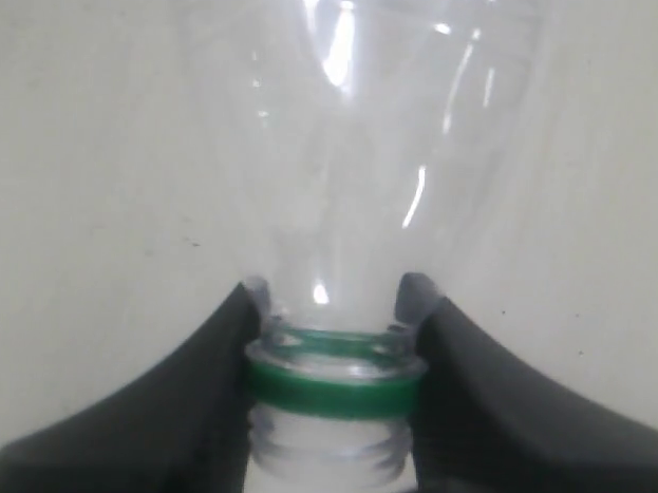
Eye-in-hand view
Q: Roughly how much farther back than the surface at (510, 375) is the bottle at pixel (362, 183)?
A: 107 mm
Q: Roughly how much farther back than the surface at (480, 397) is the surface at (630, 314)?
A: 113 mm
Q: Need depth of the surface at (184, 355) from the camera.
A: 93 mm
